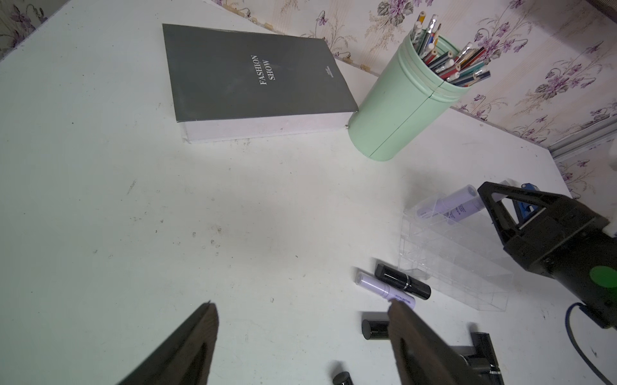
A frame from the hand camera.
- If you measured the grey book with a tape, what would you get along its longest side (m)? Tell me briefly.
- 0.268 m or so.
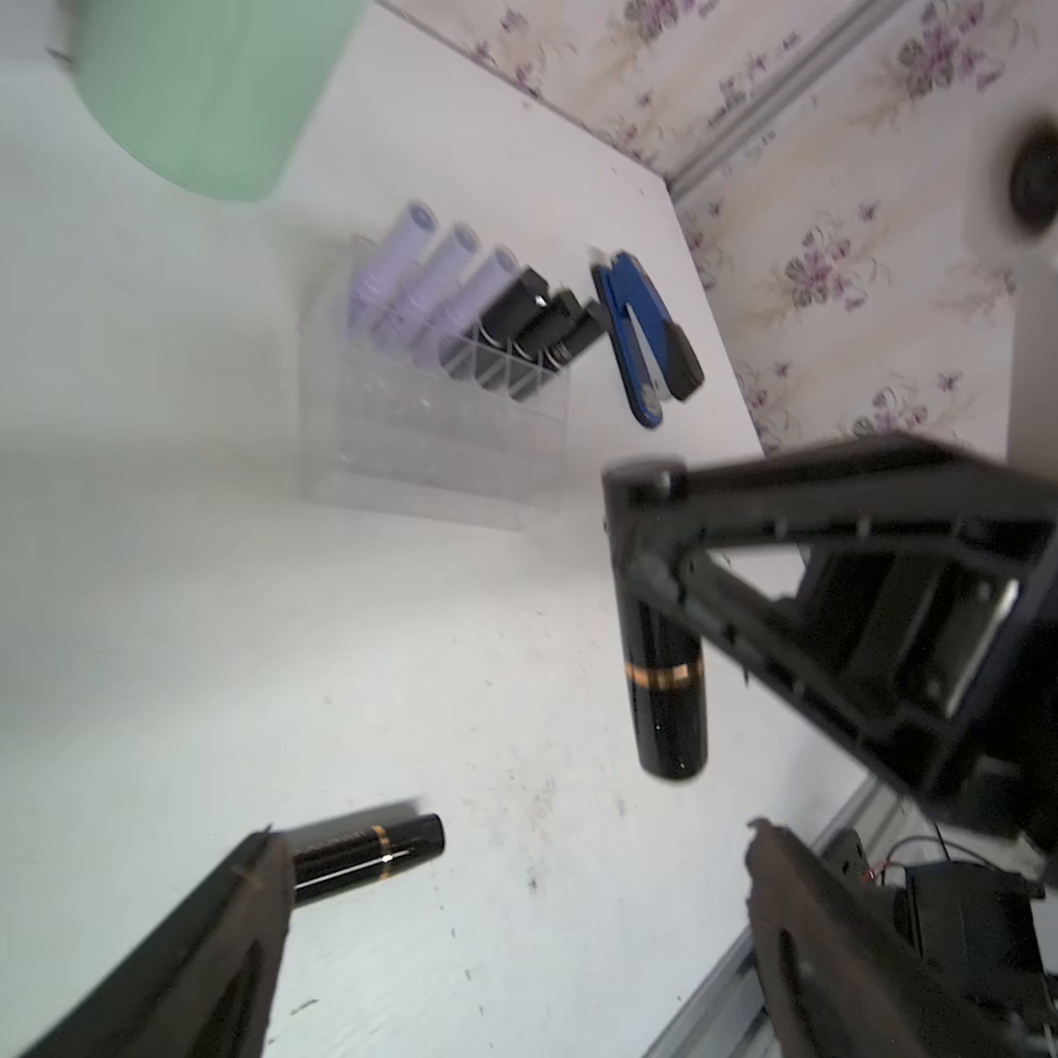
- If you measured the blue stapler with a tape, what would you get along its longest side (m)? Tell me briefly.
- 0.135 m or so.
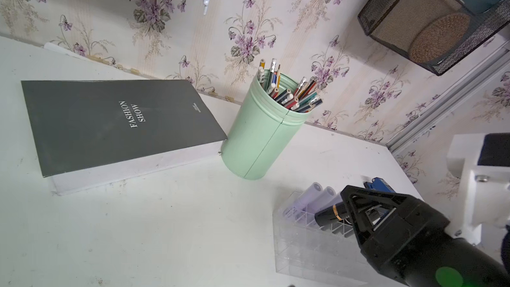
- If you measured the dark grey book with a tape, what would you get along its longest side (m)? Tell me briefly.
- 0.267 m or so.
